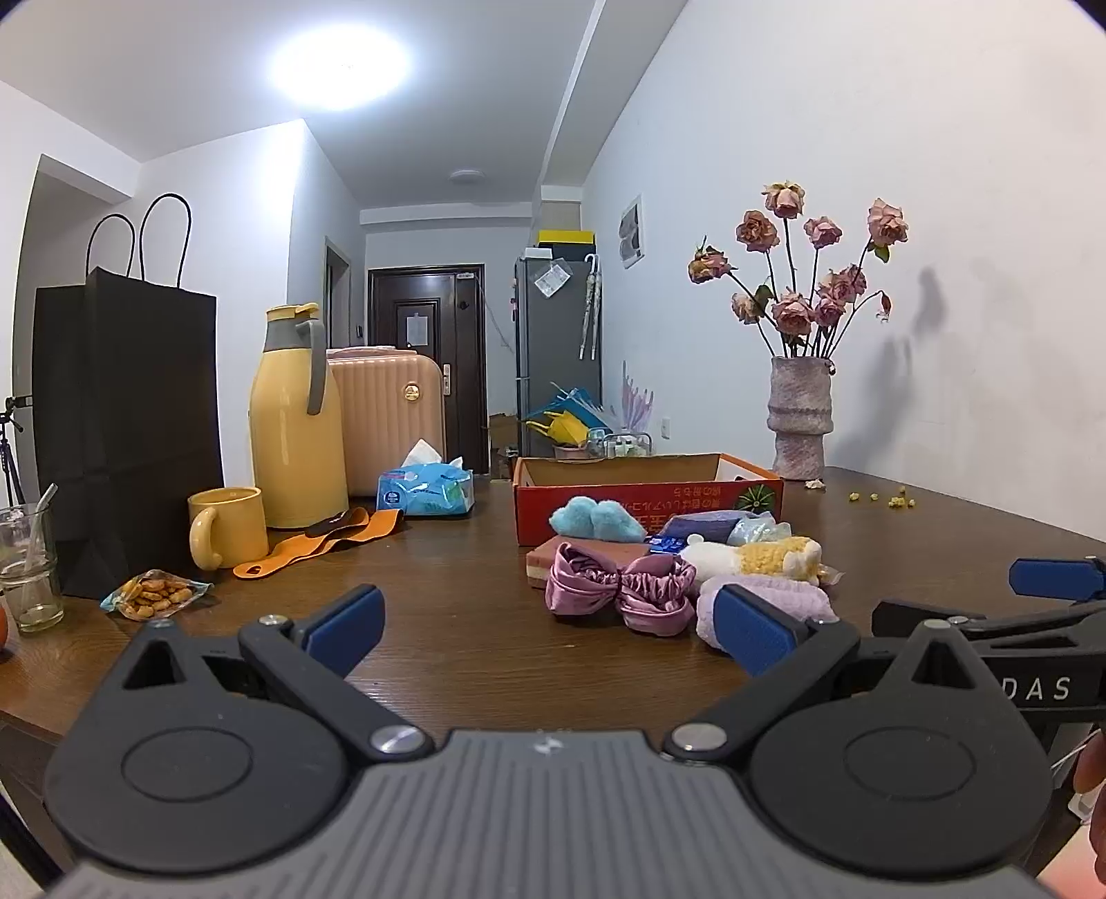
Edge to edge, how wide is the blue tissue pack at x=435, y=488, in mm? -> Best guess: 77 millimeters.
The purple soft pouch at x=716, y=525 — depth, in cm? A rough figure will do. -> I'd estimate 52 centimeters.
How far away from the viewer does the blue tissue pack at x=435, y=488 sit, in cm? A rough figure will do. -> That's 72 centimeters.
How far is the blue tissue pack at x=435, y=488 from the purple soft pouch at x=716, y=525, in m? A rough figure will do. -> Looks like 0.39 meters.
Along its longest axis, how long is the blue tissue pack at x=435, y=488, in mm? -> 137 millimeters.
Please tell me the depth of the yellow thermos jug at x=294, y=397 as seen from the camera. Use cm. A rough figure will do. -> Somewhere near 63 centimeters.
